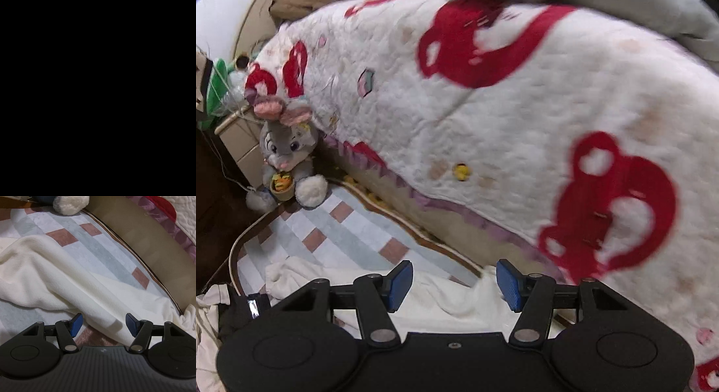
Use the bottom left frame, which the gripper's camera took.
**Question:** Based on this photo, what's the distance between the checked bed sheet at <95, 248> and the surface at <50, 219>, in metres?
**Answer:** 0.180 m.

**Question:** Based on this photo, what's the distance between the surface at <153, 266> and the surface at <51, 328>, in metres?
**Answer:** 0.436 m.

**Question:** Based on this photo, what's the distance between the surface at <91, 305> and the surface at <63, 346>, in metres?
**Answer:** 0.103 m.

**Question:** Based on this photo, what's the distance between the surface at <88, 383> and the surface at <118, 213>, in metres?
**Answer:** 0.495 m.

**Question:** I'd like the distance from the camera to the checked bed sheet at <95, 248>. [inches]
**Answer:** 12.0 in.

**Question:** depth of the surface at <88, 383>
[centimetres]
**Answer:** 3.8 cm.

